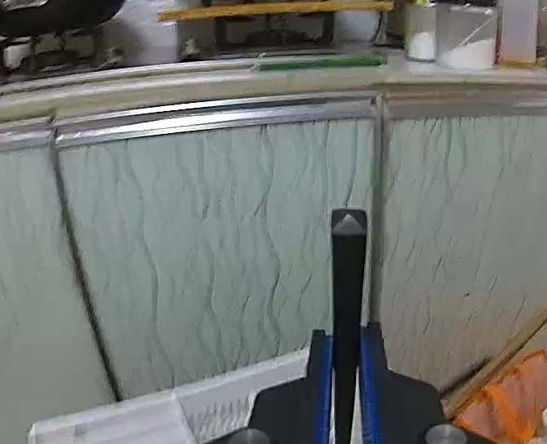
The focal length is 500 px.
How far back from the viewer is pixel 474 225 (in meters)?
0.762

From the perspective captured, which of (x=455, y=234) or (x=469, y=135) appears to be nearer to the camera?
(x=469, y=135)

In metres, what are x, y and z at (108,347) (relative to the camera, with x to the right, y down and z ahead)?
(-0.270, 0.200, 0.768)

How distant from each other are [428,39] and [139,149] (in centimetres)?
48.9

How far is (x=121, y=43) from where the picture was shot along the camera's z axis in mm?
1114

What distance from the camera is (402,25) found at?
952mm

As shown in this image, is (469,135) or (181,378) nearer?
(469,135)

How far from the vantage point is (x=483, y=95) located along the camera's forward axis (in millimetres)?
677

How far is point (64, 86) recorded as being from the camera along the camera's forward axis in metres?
0.671

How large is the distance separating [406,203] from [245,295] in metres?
0.281

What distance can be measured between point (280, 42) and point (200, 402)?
2.465ft

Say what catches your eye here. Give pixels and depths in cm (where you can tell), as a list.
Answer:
- pale green cabinet doors [211, 253]: 72.7 cm
- black chopstick [348, 300]

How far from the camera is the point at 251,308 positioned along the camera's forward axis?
0.775m

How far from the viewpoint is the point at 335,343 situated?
11.3 cm

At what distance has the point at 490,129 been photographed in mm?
698

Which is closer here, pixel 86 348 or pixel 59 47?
pixel 86 348

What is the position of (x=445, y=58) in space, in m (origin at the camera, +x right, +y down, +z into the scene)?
(0.264, -0.259, 0.726)

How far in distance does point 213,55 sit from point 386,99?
300 millimetres
